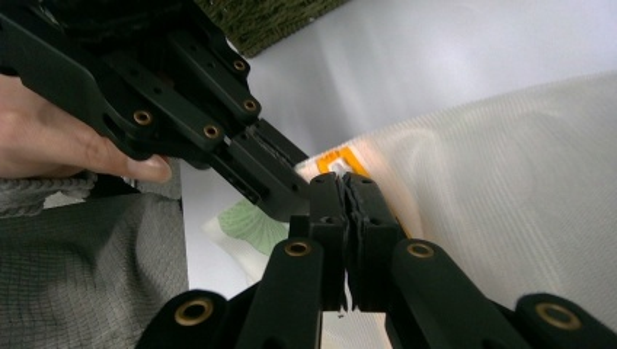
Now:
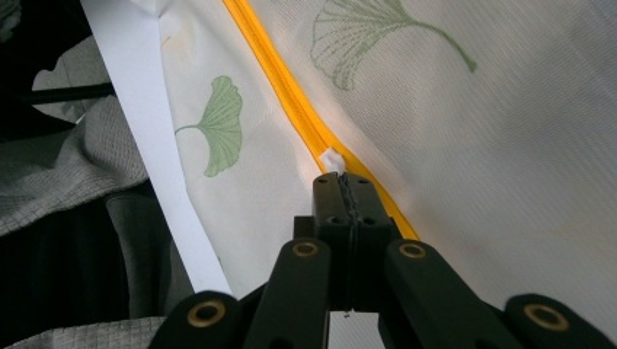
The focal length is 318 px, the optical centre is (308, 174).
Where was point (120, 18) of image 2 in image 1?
[221, 205]
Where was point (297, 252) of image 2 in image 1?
on the gripper
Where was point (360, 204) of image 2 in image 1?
on the gripper
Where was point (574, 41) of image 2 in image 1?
out of view
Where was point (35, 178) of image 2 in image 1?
[68, 294]
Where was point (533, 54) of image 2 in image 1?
out of view
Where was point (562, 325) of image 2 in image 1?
on the gripper
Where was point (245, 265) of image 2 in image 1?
out of view
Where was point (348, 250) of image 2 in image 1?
on the gripper
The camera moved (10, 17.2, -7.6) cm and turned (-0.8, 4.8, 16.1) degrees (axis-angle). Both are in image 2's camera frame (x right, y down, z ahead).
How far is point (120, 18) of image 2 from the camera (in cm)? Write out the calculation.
In image 1: (221, 205)
Lens distortion: small
Corrected for the turn = (221, 205) rotated by (0.8, -4.8, -16.1) degrees = (204, 229)
Disparity in y = 229 - 18 = 211 px
Pixels from centre = 229 - 174 = 55 px
Depth = (focal length * move down - pixels from centre * move ahead) / disparity = (318 * 17.2 - 55 * (-7.6)) / 211 = (5469.6 - (-418)) / 211 = 5887.6 / 211 = 27.9 cm
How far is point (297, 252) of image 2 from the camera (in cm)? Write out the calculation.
In image 1: it moves with the camera, so can't triangulate
Depth by eye ~ 7.1 cm
